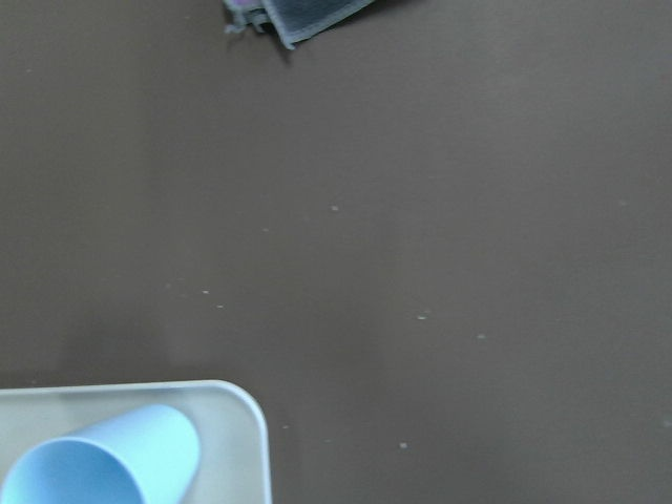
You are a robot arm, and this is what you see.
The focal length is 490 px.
> More than 20 cm between the camera and the spot at pixel (x=574, y=271)? Reply YES or NO.
YES
> What is the depth value of the spot at pixel (x=263, y=350)?
~30 cm
> How far do you reckon the spot at pixel (x=624, y=342) is from the spot at pixel (x=299, y=371)?
~19 cm
> What depth would a depth sensor at the camera report for the spot at pixel (x=204, y=209)?
~31 cm
> Camera-to-spot at pixel (x=612, y=278) range?
~28 cm
> Is the spot at pixel (x=624, y=342) out past 11 cm from the camera? Reply YES or NO.
YES
